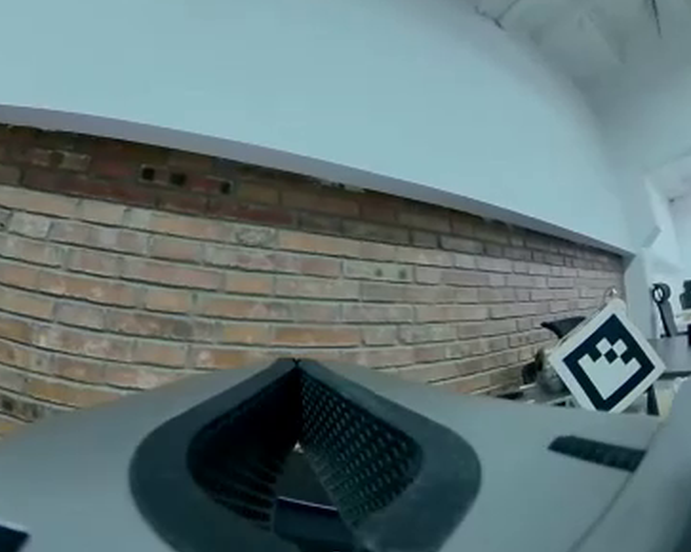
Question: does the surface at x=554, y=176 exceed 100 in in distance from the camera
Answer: no

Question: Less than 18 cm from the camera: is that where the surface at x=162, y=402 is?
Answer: yes

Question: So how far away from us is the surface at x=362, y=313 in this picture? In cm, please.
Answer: 81.5 cm

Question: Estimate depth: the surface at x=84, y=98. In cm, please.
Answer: 38.6 cm

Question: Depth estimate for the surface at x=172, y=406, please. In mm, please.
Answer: 73 mm

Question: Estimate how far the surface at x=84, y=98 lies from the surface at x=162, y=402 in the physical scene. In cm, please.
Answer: 71.6 cm

